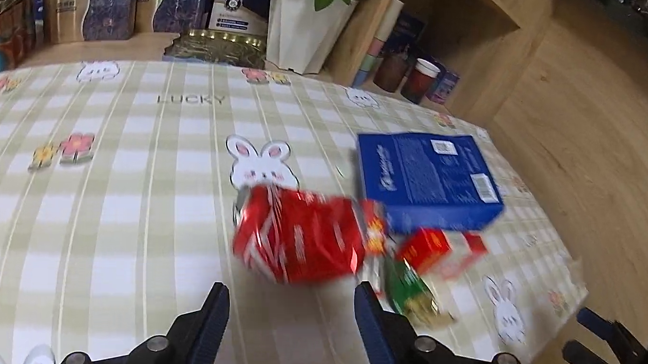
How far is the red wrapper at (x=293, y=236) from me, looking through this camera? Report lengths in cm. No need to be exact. The estimated depth of the red wrapper at (x=293, y=236) from the camera is 21cm.
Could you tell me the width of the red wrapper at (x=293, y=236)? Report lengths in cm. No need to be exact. The breadth of the red wrapper at (x=293, y=236) is about 9cm.
